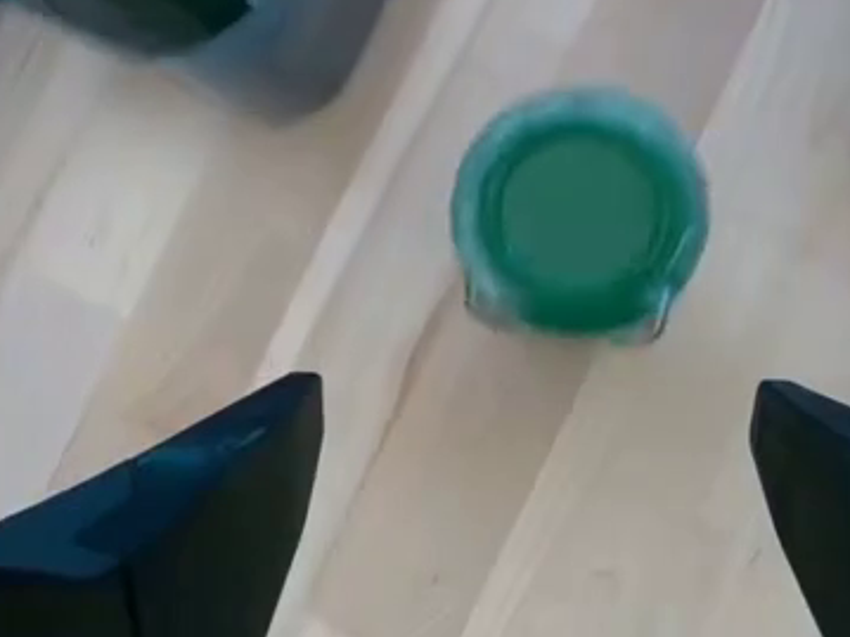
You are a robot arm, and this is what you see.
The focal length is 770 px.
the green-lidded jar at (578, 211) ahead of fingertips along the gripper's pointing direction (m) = 0.030
